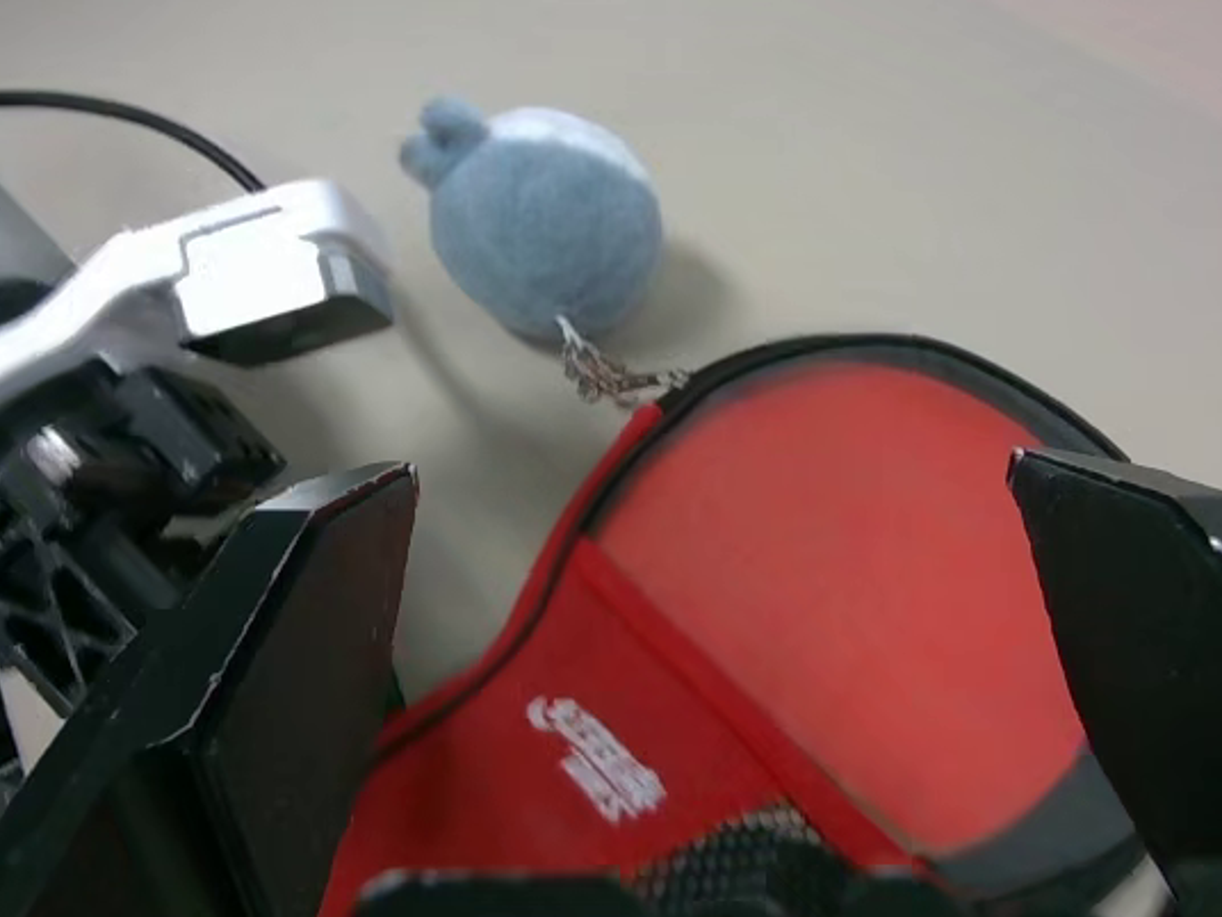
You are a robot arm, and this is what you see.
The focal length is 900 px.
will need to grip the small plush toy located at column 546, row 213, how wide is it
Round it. The physical width of the small plush toy located at column 546, row 213 comes out to 3 inches.
